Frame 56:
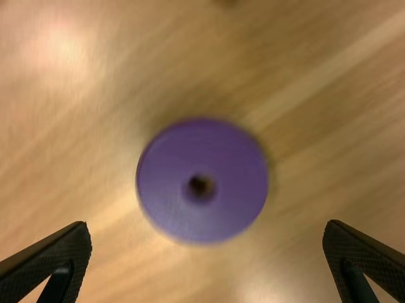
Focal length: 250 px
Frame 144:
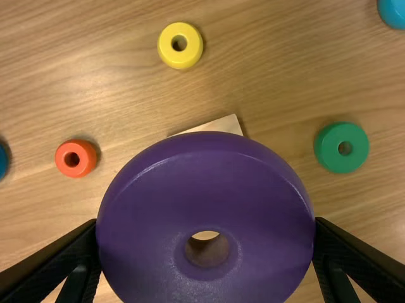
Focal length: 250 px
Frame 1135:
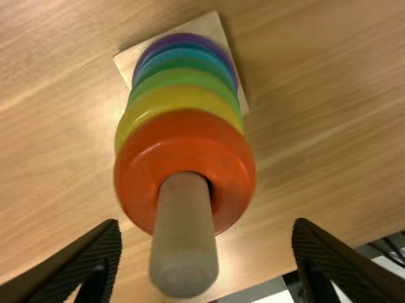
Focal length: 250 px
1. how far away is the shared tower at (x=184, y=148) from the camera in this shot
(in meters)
0.082 m.
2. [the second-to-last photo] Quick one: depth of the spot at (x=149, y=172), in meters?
0.073 m.
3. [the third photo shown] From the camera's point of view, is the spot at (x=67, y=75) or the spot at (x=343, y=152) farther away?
The spot at (x=343, y=152).
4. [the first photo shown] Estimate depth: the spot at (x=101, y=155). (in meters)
0.155 m.
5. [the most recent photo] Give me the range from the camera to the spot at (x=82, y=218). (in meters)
0.268 m.
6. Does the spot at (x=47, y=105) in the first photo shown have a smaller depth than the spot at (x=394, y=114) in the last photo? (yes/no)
Yes.
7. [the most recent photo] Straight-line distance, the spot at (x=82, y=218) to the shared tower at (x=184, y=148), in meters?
0.238 m.
